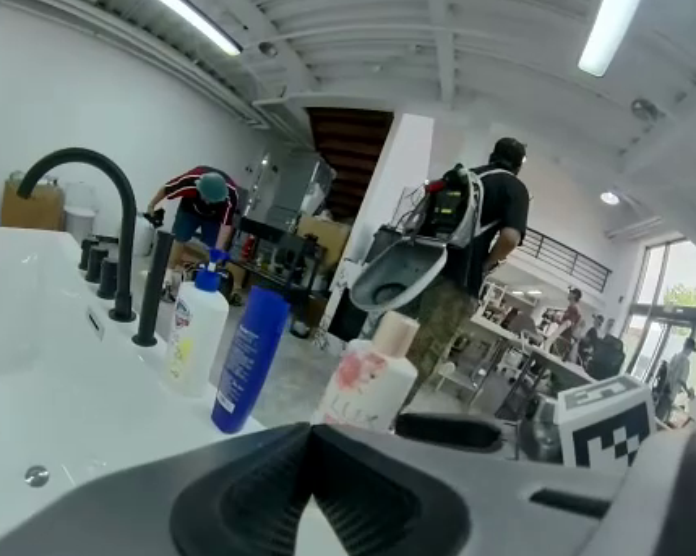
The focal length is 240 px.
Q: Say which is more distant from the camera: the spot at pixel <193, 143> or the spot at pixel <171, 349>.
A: the spot at pixel <193, 143>
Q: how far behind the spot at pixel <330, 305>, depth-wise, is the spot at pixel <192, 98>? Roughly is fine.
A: 0.7 meters
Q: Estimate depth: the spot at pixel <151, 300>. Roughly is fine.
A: 0.3 meters
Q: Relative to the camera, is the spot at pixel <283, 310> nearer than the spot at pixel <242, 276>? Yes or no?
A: yes
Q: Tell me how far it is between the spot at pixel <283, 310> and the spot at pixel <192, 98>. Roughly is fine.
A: 4.4 meters
